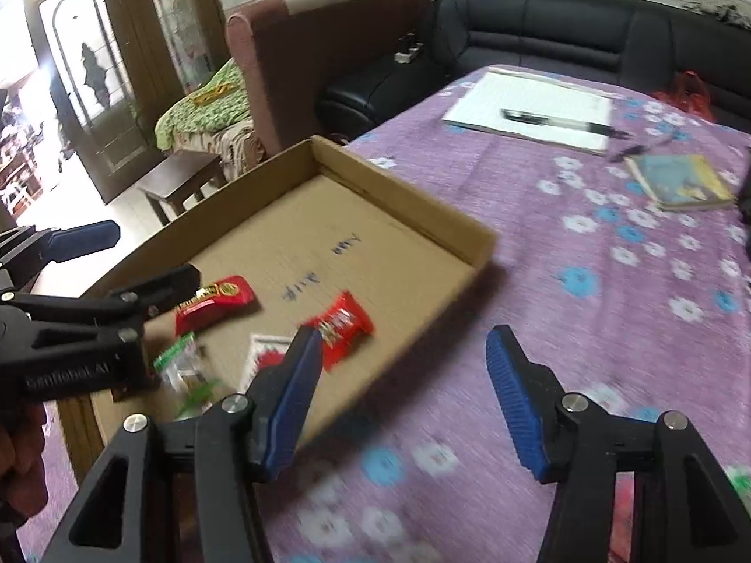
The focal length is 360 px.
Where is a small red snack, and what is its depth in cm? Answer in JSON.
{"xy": [344, 322], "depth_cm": 20.3}
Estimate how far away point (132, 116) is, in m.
2.130
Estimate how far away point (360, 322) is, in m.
0.206
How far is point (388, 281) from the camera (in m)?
0.238
